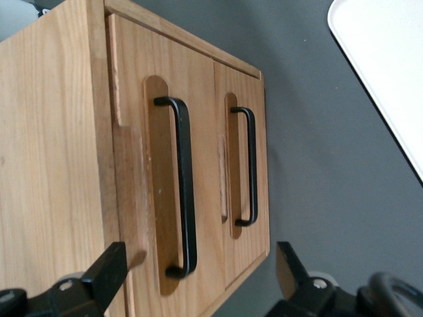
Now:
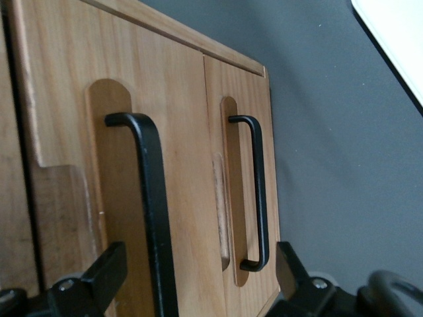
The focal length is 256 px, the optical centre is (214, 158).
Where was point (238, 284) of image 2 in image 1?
[233, 237]
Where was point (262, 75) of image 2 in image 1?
[258, 78]
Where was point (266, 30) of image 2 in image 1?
[263, 42]
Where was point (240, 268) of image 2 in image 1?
[235, 224]
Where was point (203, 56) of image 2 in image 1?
[213, 62]
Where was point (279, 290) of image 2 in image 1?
[266, 254]
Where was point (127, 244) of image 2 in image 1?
[163, 181]
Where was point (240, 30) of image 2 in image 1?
[242, 40]
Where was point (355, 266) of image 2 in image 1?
[327, 233]
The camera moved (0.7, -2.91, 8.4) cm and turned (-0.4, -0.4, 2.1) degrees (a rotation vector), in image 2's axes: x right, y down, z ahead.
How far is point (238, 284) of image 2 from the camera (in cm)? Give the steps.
In image 1: (233, 237)
Lens distortion: small
Corrected for the turn = (233, 237) rotated by (0.4, 0.4, -2.1) degrees = (238, 234)
Parallax in y = 234 − 284 = -50 px
Pixels from centre = 234 − 158 = 76 px
Depth = (focal length × move down − pixels from centre × move ahead) ÷ parallax = (256 × (-2.91) − 76 × 8.4) ÷ (-50) = (-744.96 − 638.4) ÷ (-50) = -1383.36 ÷ (-50) = 27.7 cm
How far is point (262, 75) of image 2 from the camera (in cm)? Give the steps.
In image 1: (258, 78)
Lens distortion: small
Corrected for the turn = (258, 78) rotated by (0.4, 0.4, -2.1) degrees = (257, 74)
Parallax in x = 257 − 262 = -5 px, too small to triangulate
Depth ≈ 35.6 cm
